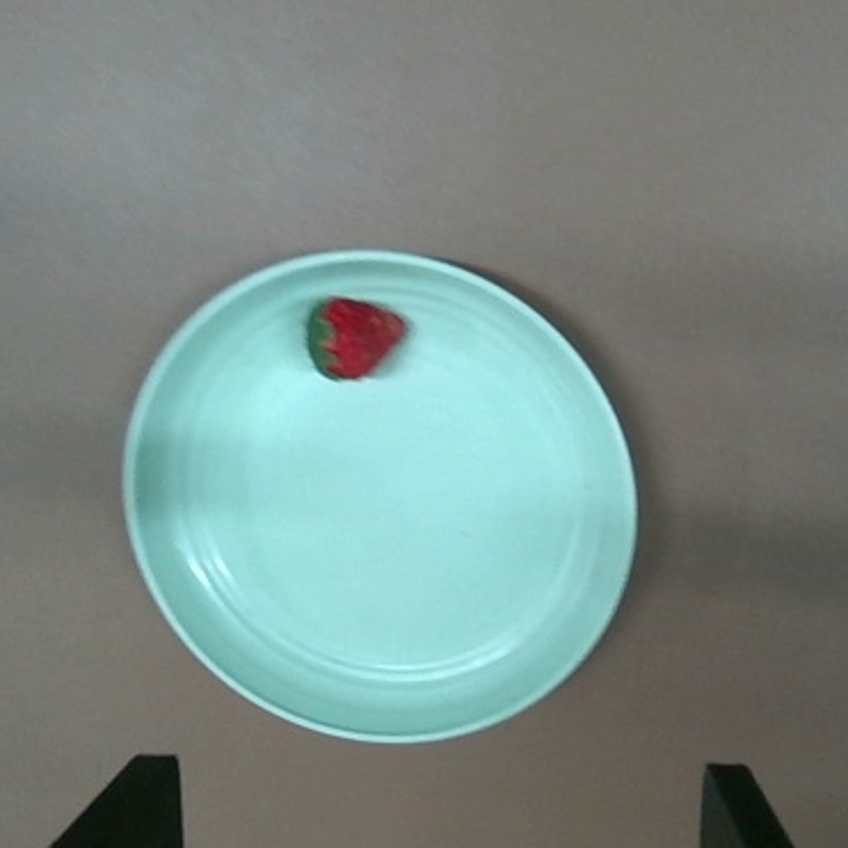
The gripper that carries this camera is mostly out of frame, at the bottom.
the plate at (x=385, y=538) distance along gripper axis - 20.6 cm
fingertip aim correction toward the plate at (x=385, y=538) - Left: 3.7 cm, up: 1.9 cm
